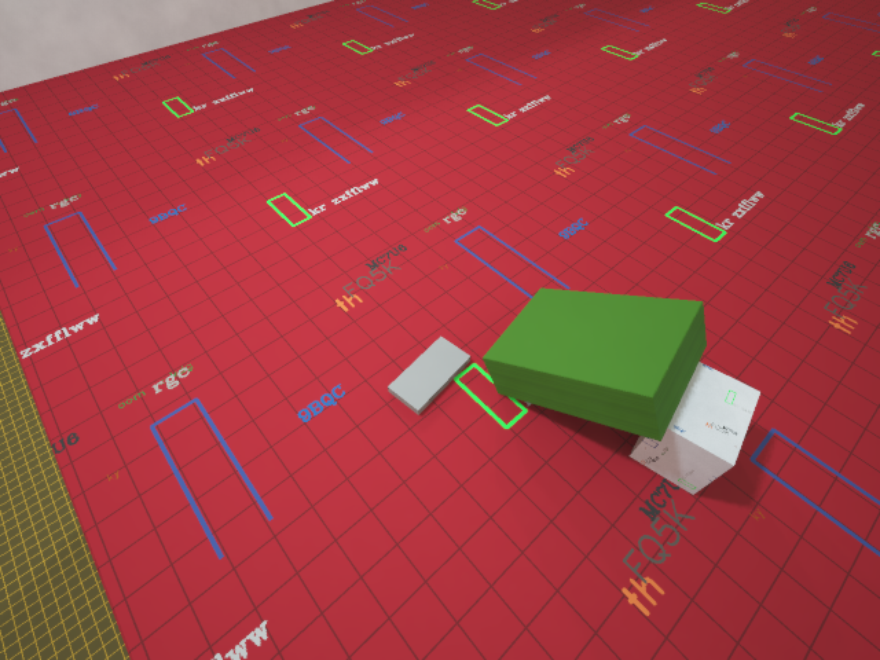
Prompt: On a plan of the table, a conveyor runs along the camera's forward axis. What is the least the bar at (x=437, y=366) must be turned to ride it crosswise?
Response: 50 degrees

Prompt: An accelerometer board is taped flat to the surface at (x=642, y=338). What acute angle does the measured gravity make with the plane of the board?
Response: 62 degrees

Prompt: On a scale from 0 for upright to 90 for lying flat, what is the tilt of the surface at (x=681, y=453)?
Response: 0 degrees

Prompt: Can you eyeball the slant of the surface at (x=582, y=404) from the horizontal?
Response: 90 degrees

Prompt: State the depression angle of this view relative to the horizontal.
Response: 52 degrees

